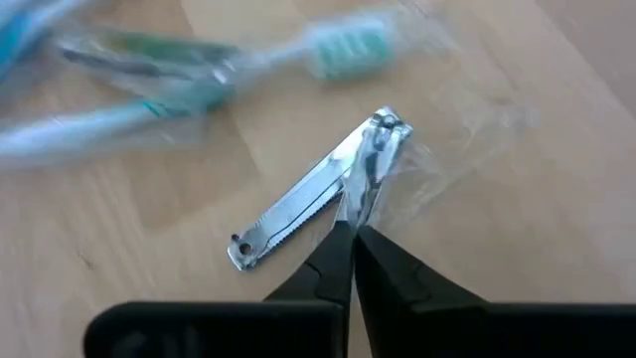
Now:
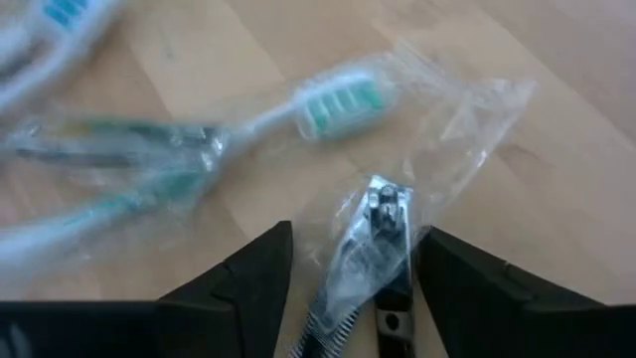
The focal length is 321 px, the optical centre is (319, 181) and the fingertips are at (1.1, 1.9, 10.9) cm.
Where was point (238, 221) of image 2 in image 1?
[246, 140]
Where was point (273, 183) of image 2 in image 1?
[280, 112]
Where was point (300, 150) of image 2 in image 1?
[307, 87]
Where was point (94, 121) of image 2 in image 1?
[131, 36]
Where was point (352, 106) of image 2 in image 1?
[360, 50]
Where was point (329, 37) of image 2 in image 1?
out of view
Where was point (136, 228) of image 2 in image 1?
[156, 129]
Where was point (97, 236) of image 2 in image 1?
[123, 132]
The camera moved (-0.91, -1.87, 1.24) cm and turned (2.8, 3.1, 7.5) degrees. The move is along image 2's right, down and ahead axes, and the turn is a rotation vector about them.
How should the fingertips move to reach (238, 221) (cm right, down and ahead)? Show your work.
In image 1: (246, 140)
Lens distortion: small
Without the rotation = (246, 140) rotated by (-2.8, -3.1, -7.5) degrees = (224, 166)
Shift in y = 166 - 221 = -55 px
Pixels from centre = 166 - 181 = -15 px
Depth = (focal length * move down - pixels from centre * move ahead) / shift = (321 * (-1.87) - (-15) * 1.24) / (-55) = (-600.27 - (-18.6)) / (-55) = -581.67 / (-55) = 10.6 cm
Right of the camera = (x - centre x) * depth / focal length = (238 - 319) * 10.6 / 321 = -2.7 cm
Down from the camera = (y - centre y) * depth / focal length = (221 - 181) * 10.6 / 321 = 1.3 cm
Offset = (right, down, depth) - fingertips = (-2.7, 1.3, 10.6) - (1.1, 1.9, 10.9) = (-3.8, -0.6, -0.3) cm
Between the fingers? maybe
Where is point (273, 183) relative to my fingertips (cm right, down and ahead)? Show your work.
In image 1: (280, 112)
Lens distortion: small
Without the rotation = (280, 112) rotated by (-2.8, -3.1, -7.5) degrees = (255, 134)
Shift in y = 134 - 183 = -49 px
Pixels from centre = 134 - 181 = -47 px
Depth = (focal length * move down - pixels from centre * move ahead) / shift = (321 * (-1.87) - (-47) * 1.24) / (-49) = (-600.27 - (-58.28)) / (-49) = -541.99 / (-49) = 11.1 cm
Right of the camera = (x - centre x) * depth / focal length = (273 - 319) * 11.1 / 321 = -1.6 cm
Down from the camera = (y - centre y) * depth / focal length = (183 - 181) * 11.1 / 321 = 0.1 cm
Offset = (right, down, depth) - fingertips = (-1.6, 0.1, 11.1) - (1.1, 1.9, 10.9) = (-2.7, -1.8, 0.2) cm
Between the fingers? maybe
